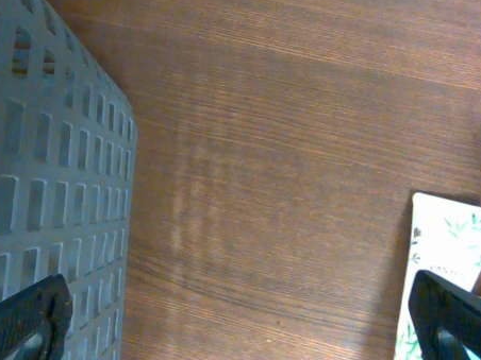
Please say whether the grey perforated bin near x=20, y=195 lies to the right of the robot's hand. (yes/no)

No

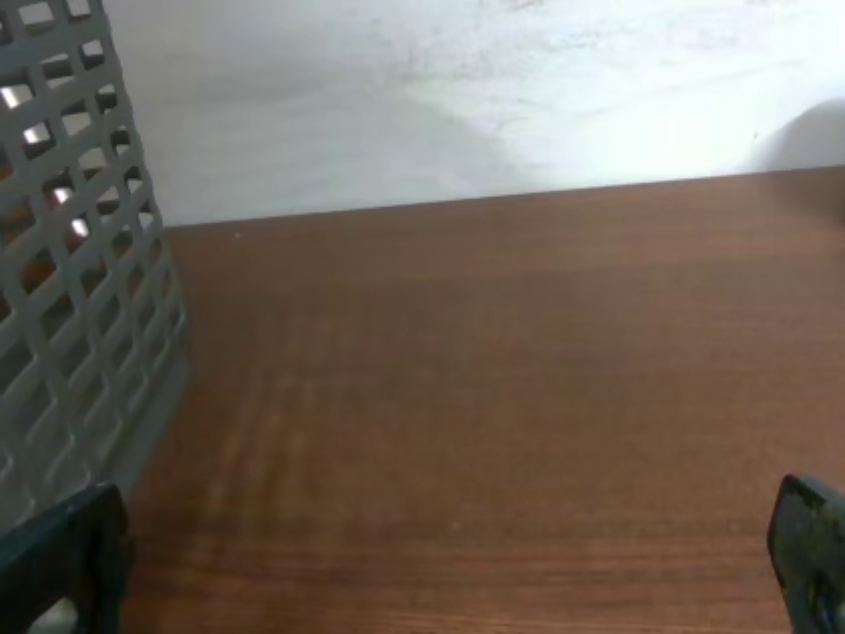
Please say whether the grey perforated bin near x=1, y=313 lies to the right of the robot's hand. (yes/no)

No

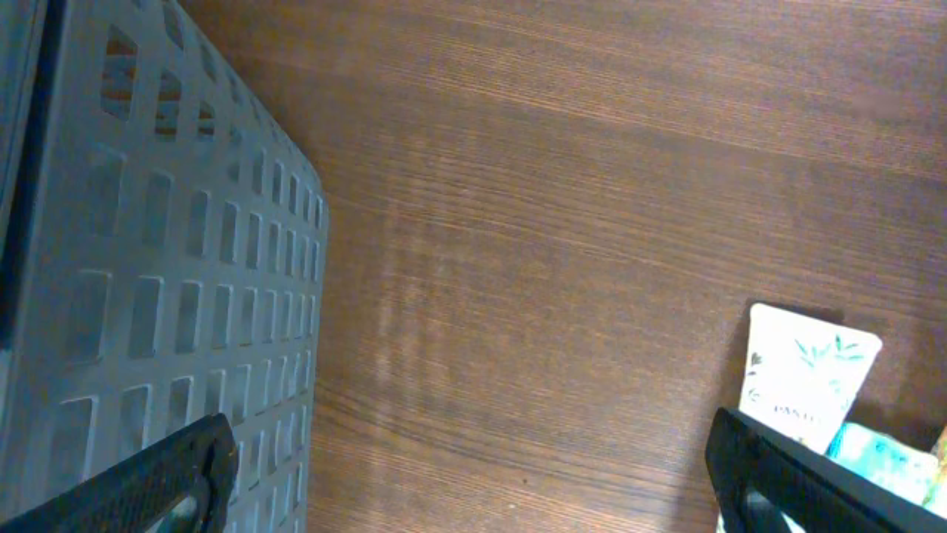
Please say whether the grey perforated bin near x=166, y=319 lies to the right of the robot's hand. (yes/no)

No

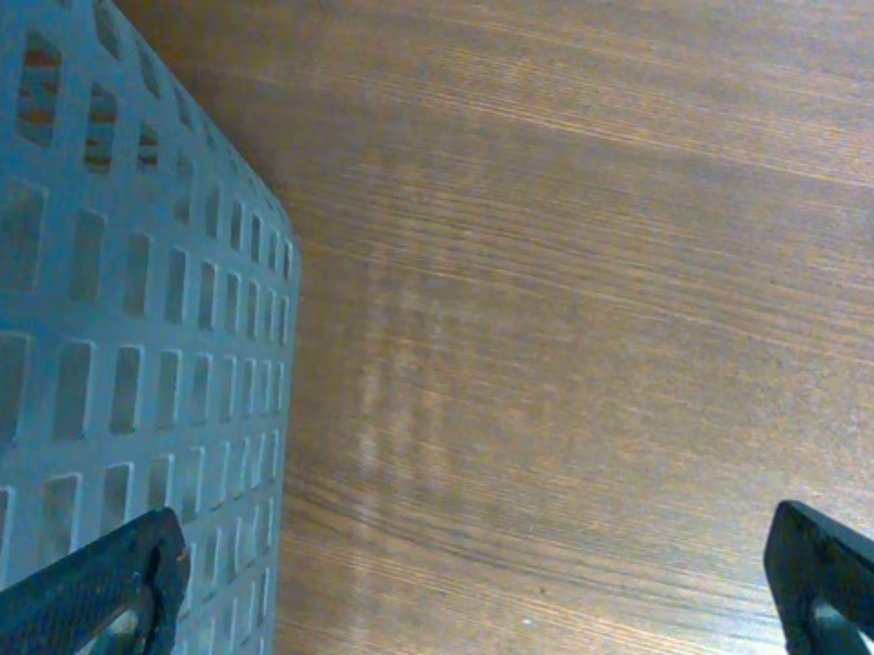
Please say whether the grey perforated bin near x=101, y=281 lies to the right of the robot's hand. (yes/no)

No

